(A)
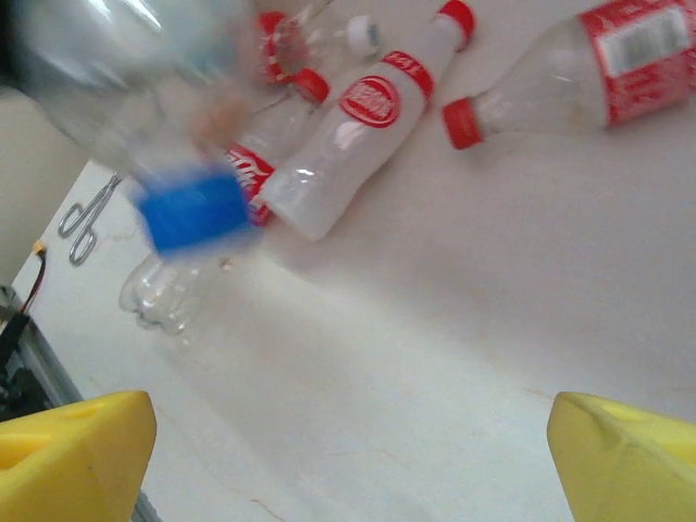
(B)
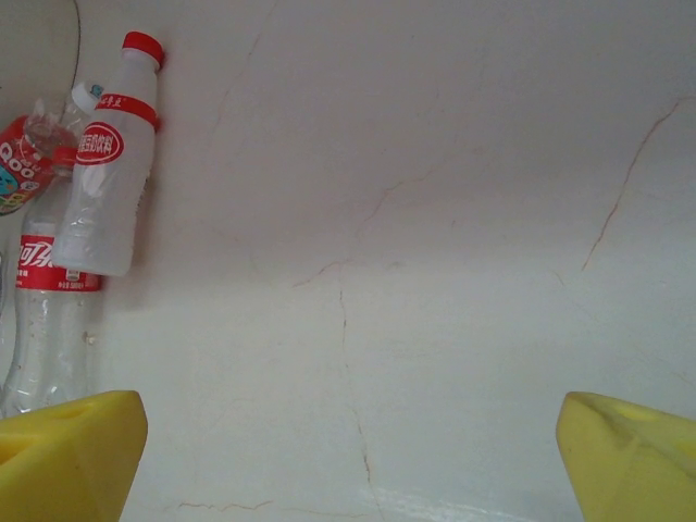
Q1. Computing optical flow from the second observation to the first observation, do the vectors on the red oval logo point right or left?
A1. Right.

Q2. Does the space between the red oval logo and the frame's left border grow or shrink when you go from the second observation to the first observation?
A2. Grow.

